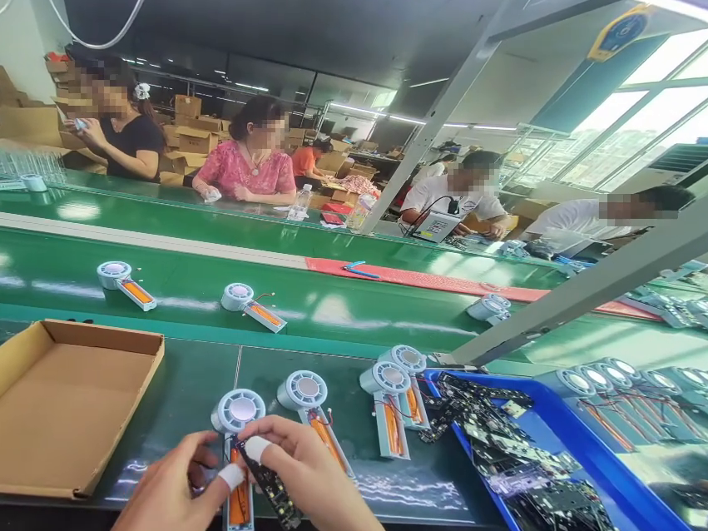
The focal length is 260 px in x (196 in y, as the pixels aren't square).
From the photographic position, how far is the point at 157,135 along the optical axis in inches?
41.08

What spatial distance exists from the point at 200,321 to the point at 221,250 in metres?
0.317

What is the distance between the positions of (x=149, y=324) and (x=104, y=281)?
159 millimetres

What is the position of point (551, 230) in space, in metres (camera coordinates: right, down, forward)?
(0.972, -0.241, 1.821)

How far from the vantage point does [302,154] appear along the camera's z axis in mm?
2879

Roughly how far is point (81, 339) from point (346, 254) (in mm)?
1190

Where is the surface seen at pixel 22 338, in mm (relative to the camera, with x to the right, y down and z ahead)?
(-417, 127, 217)

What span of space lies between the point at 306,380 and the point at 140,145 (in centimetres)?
150.7

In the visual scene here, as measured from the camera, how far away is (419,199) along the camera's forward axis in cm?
177.4

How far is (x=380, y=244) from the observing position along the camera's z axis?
1.337 metres

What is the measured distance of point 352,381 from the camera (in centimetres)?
47.1

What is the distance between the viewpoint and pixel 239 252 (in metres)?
0.700

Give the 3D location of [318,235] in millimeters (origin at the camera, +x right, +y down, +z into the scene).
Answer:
(-158, -178, 1181)

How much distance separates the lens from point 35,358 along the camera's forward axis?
238 mm

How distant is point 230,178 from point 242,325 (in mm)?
959

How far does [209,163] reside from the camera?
1032mm

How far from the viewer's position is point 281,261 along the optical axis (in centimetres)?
74.2

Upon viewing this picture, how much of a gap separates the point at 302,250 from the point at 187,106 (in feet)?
14.912
